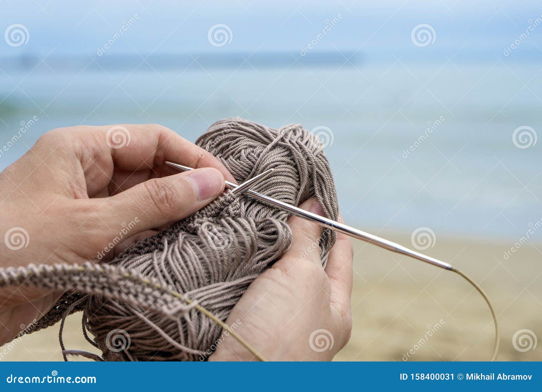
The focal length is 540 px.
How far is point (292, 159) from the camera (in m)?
0.265
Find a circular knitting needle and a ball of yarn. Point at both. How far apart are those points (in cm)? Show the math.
Circular knitting needle: at (328, 221), depth ~ 25.3 cm
Ball of yarn: at (215, 246), depth ~ 23.0 cm
Gap in the image plane ~ 5.1 cm
Depth gap = 25.3 - 23.0 = 2.3 cm
Total distance = sqrt(gap in the image plane**2 + depth gap**2) = sqrt(5.1**2 + 2.3**2) = 5.6 cm
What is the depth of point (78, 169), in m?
0.244
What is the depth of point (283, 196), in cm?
25.7
